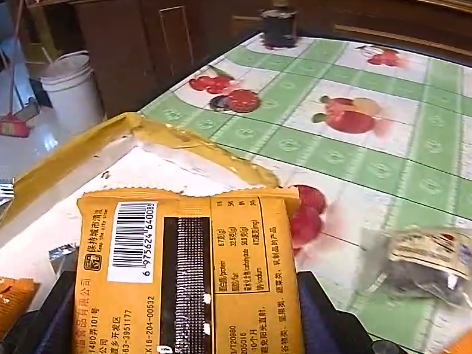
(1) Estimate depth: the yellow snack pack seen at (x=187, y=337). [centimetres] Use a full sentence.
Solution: The yellow snack pack seen at (x=187, y=337) appears at a camera distance of 9.5cm.
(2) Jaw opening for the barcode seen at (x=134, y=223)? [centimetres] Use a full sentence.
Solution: The real width of the barcode seen at (x=134, y=223) is roughly 1.4cm.
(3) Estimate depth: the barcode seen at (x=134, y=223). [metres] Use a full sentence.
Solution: In this image, the depth of the barcode seen at (x=134, y=223) is roughly 0.116m.
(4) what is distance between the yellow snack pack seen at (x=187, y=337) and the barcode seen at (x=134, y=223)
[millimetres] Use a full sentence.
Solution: The 3D distance between the yellow snack pack seen at (x=187, y=337) and the barcode seen at (x=134, y=223) comes to 40mm.
